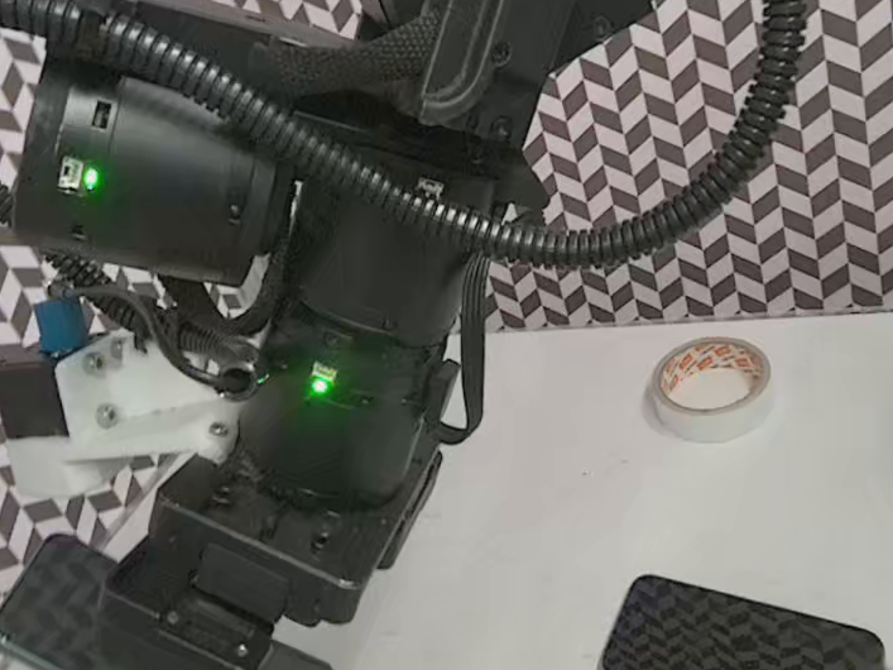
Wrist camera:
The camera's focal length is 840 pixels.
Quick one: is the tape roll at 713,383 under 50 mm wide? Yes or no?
No
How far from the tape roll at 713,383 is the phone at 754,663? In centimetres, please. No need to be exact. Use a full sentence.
The Euclidean distance from the phone at 754,663 to the tape roll at 713,383 measures 22 cm.
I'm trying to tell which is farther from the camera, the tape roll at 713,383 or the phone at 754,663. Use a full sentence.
Between the tape roll at 713,383 and the phone at 754,663, the one lying at greater depth is the tape roll.
